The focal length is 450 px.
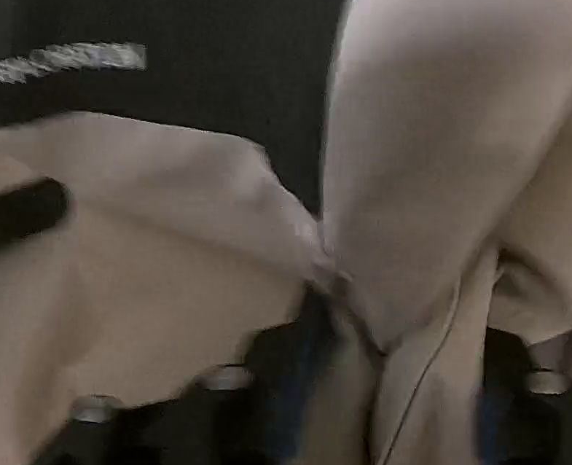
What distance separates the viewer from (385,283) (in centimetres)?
8.4

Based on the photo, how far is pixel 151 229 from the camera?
0.14 m

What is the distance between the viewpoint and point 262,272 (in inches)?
4.85

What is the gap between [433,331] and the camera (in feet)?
0.27

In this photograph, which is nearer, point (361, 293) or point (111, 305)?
point (361, 293)

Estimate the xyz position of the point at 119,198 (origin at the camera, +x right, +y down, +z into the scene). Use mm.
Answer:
(-53, -9, 135)

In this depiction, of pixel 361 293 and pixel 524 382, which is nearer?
pixel 524 382

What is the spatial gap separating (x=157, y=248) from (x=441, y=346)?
0.09m

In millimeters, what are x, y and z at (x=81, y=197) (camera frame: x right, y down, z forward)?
(-70, -10, 141)

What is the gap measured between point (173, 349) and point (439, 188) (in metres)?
0.09

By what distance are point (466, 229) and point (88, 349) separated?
0.12 m

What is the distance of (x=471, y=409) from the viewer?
0.244 feet

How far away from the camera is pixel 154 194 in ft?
0.42

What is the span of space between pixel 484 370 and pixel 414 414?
0.02 meters

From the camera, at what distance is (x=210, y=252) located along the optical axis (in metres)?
0.13

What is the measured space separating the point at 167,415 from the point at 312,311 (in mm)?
40

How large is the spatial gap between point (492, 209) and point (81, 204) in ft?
0.42

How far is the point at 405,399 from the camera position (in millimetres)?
84

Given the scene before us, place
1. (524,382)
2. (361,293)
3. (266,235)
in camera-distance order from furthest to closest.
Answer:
(266,235), (361,293), (524,382)

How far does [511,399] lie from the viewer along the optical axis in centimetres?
6.5

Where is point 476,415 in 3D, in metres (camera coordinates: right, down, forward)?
(0.033, 0.035, 0.072)

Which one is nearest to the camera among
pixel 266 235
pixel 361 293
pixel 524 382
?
pixel 524 382

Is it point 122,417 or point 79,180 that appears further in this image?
point 79,180
